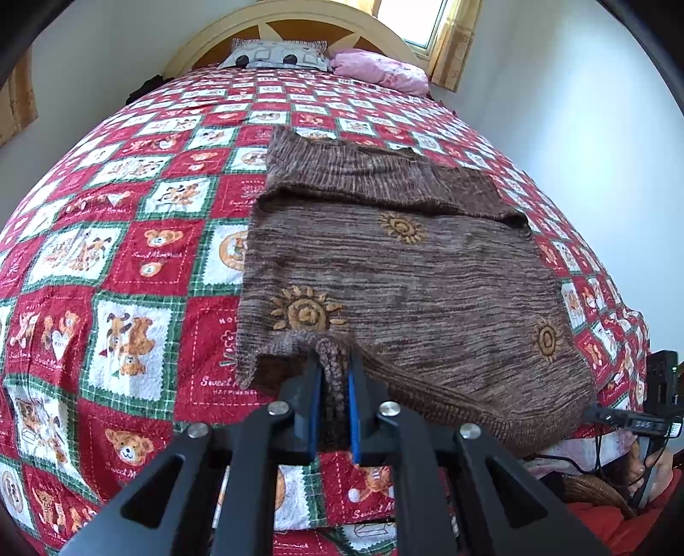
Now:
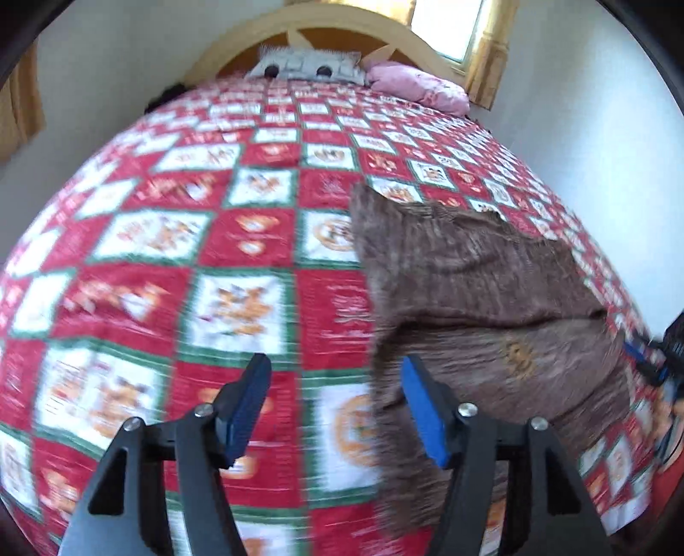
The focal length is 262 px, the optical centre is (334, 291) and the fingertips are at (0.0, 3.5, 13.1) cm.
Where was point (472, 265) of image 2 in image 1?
[365, 172]
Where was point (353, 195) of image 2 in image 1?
[272, 134]
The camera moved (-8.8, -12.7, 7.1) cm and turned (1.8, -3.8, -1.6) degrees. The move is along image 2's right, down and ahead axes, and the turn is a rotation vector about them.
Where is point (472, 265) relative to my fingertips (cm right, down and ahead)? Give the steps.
Match in image 1: (365, 172)
Lens distortion: too large to triangulate
Depth by eye ≈ 27.0 cm
Right of the camera ≈ 15.9 cm
Down from the camera ≈ -3.0 cm
Offset = (right, down, depth) - fingertips = (15.9, -3.0, 27.0) - (0.0, 3.5, 13.1) = (15.9, -6.5, 13.9) cm
Would closing now pinch that exact spot? no
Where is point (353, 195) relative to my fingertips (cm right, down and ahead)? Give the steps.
Match in image 1: (272, 134)
Lens distortion: too large to triangulate
Depth by eye ≈ 28.8 cm
Right of the camera ≈ 2.2 cm
Down from the camera ≈ -11.1 cm
Offset = (right, down, depth) - fingertips = (2.2, -11.1, 28.8) - (0.0, 3.5, 13.1) = (2.2, -14.6, 15.7) cm
Would closing now pinch that exact spot? no
